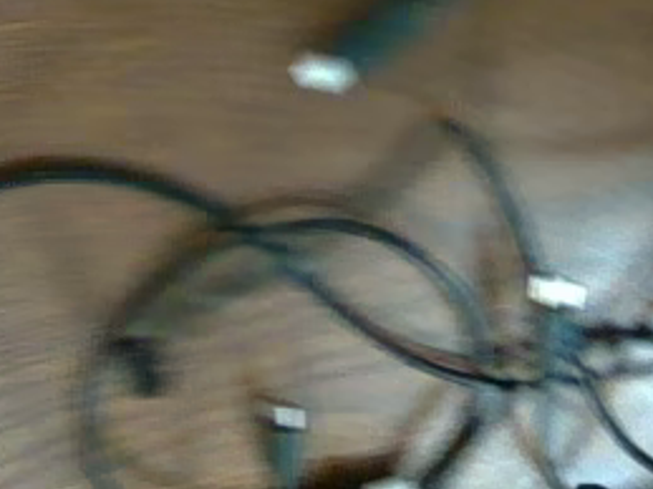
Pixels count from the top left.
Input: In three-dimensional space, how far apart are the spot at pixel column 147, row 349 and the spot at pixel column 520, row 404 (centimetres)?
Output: 11.0 centimetres
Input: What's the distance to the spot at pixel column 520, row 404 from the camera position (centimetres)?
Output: 24.2 centimetres
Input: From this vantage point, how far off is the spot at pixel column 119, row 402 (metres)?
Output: 0.211 metres
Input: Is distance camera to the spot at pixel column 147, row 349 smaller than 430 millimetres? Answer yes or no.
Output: yes
